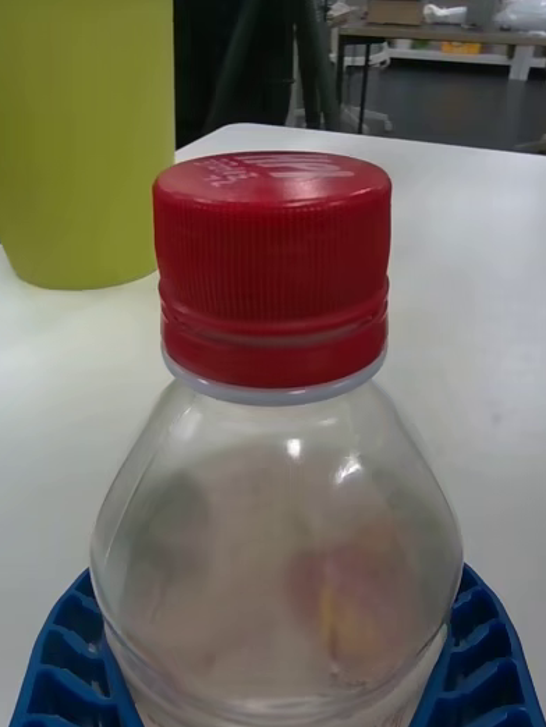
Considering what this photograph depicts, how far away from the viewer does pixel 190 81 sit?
1.513 meters

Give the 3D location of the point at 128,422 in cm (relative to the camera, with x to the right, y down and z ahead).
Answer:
(-9.1, 3.8, 34.7)

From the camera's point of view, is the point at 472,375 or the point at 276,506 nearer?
the point at 276,506

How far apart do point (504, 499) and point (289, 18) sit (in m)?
1.348

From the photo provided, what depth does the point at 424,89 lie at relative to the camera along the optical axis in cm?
495.2

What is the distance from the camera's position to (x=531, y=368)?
0.397m

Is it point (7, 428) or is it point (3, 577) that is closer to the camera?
point (3, 577)

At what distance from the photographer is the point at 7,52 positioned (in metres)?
0.361

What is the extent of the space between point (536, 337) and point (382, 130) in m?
3.750

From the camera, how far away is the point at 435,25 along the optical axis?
247.3 cm

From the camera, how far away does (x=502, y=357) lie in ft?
1.340

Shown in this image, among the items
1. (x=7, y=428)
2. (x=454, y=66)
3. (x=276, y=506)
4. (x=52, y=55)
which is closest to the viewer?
(x=276, y=506)

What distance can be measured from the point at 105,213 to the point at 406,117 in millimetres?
4260

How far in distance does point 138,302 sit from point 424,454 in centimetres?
27.1

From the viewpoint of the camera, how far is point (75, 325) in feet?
1.447

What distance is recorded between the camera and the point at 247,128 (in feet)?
3.104

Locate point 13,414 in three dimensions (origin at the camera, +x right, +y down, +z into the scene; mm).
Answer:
(-167, 33, 352)

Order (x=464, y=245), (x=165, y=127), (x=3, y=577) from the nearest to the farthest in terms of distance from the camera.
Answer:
1. (x=3, y=577)
2. (x=165, y=127)
3. (x=464, y=245)

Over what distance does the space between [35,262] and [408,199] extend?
435mm

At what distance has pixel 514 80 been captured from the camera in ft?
17.585

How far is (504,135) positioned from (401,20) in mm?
1649

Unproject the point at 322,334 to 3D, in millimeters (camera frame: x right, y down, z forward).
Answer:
(9, -5, 94)
